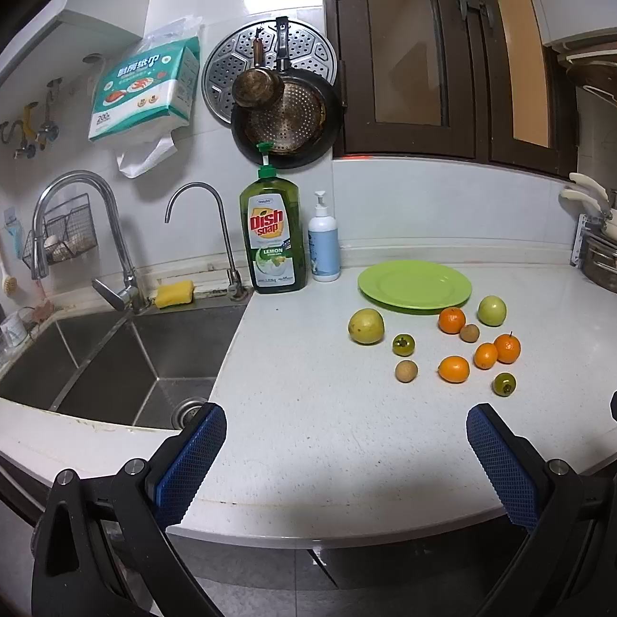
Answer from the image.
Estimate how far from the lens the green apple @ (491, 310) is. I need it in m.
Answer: Looks like 0.421 m.
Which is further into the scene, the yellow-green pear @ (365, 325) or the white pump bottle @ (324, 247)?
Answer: The white pump bottle sits farther back.
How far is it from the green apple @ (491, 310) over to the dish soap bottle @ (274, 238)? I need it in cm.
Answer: Approximately 39.5 cm.
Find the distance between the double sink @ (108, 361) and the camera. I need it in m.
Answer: Maybe 0.475 m.
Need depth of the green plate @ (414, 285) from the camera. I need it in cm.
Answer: Depth: 56.5 cm.
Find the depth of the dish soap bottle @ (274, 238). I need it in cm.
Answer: Roughly 50.7 cm from the viewpoint.
